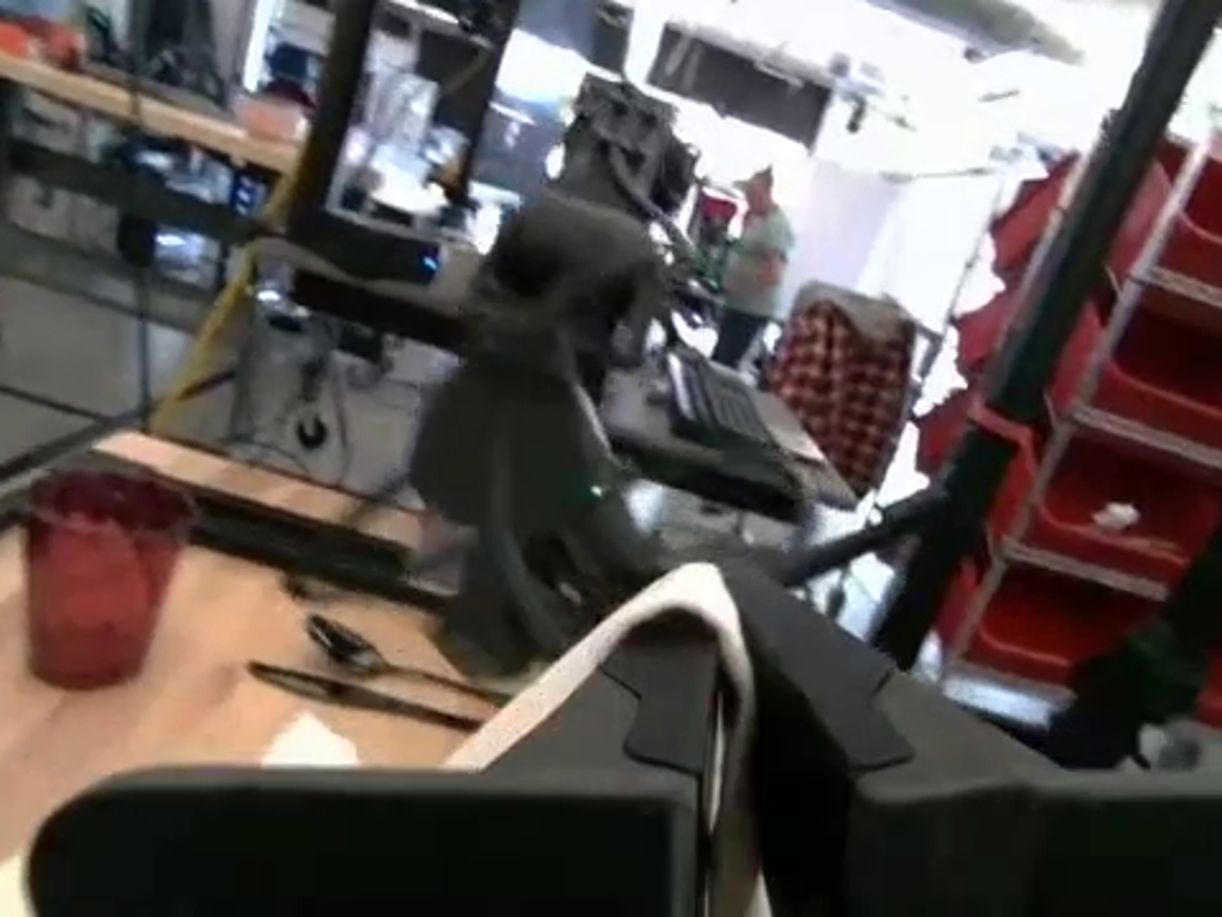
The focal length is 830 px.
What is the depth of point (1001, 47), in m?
4.733
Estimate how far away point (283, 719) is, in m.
0.532
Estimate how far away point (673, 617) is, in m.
0.087
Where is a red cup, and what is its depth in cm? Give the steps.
Pixel: (108, 526)
Edges: (79, 688), (118, 475)
Span in pixels = √((118 − 79)² + (688 − 475)²) = 217 px
Physical span ≈ 13.2 cm
Distance from the camera = focal length × physical span / span in pixels = 830 × 13.2 / 217 = 50.5 cm
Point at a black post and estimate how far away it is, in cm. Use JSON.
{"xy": [1057, 284], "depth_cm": 67.8}
